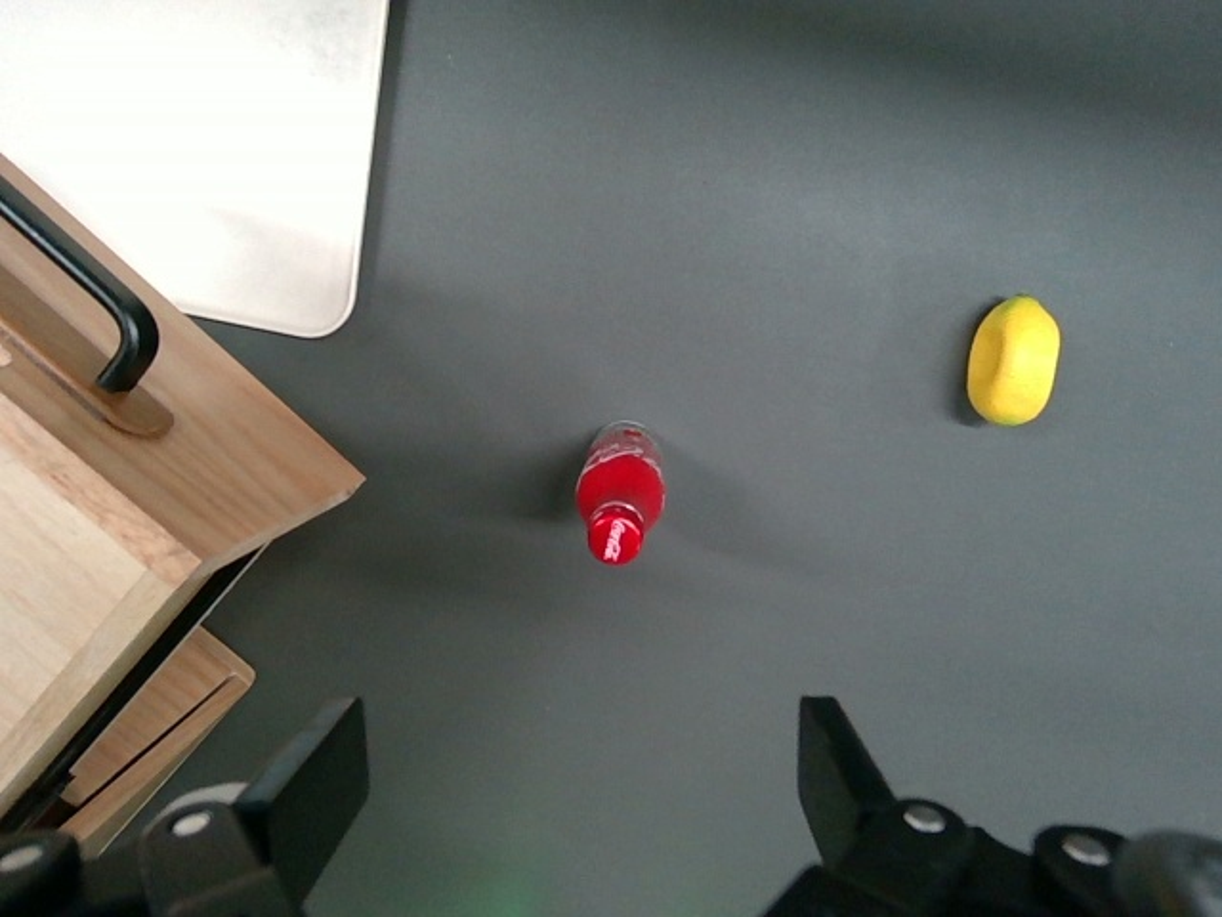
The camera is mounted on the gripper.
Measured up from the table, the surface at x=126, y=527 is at 12.1 inches.
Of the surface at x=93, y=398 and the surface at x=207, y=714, the surface at x=93, y=398 is higher.
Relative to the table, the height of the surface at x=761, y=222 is 0.0 inches.
